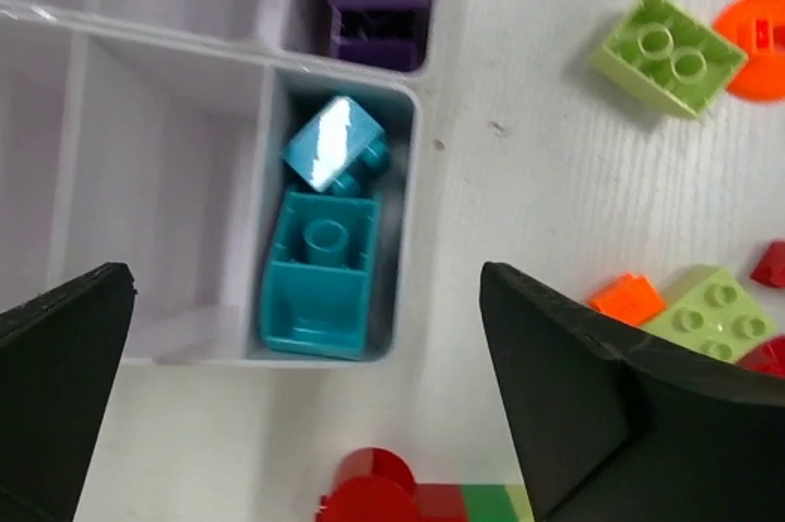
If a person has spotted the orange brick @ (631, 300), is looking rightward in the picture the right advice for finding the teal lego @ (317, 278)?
no
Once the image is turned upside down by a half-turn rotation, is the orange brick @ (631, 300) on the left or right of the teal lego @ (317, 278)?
left
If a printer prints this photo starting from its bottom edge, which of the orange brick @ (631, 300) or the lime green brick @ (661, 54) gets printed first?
the orange brick
